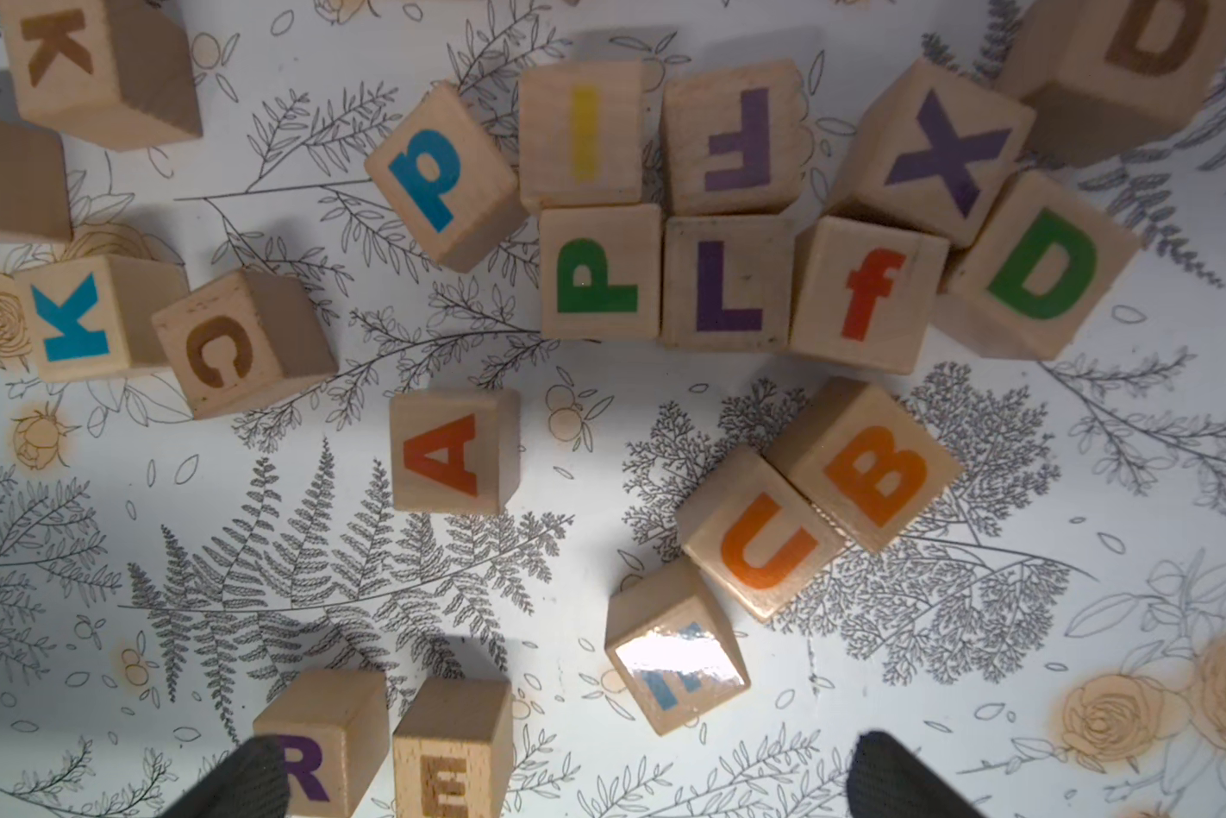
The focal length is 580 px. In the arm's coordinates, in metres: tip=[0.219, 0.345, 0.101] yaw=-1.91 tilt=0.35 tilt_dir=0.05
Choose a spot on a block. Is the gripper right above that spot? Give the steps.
Block: pixel (454, 451)
Where the gripper would land: (603, 565)
Error right in the picture: about -0.038 m
Error up in the picture: about 0.038 m
Picture right, in the arm's axes = (cos(yaw), sin(yaw)) = (cos(-1.91), sin(-1.91)) = (-0.333, -0.943)
Picture up, in the arm's axes = (-sin(yaw), cos(yaw)) = (0.943, -0.333)
Move = error right * picture right + error up * picture up = -0.038 * (-0.333, -0.943) + 0.038 * (0.943, -0.333) = (0.048, 0.023) m
Target = tip + move = (0.219, 0.345) + (0.048, 0.023) = (0.267, 0.368) m
Length of the move = sqrt(0.048^2 + 0.023^2) = 0.053 m
Lined up (within 0.02 m)? 0.053 >= 0.02, so no
